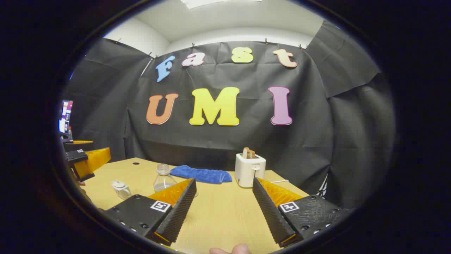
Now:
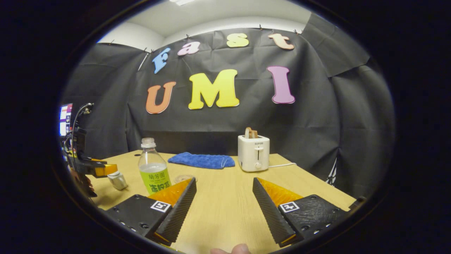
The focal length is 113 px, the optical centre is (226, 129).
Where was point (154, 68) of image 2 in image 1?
[157, 76]
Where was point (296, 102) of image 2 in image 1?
[293, 123]
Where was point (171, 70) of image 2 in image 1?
[174, 81]
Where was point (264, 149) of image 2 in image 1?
[261, 169]
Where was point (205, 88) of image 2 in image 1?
[207, 104]
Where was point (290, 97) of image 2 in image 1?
[287, 118]
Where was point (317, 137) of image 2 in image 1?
[310, 156]
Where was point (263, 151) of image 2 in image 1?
[259, 170]
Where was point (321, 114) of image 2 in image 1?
[315, 134]
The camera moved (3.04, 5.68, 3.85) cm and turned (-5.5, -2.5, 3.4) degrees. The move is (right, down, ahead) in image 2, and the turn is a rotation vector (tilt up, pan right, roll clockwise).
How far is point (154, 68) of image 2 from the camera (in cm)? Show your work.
Same point in image 1: (157, 76)
Lens distortion: too large to triangulate
Depth ≈ 89.1 cm
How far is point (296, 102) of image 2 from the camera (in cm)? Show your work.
Same point in image 1: (293, 123)
Lens distortion: too large to triangulate
Depth ≈ 58.9 cm
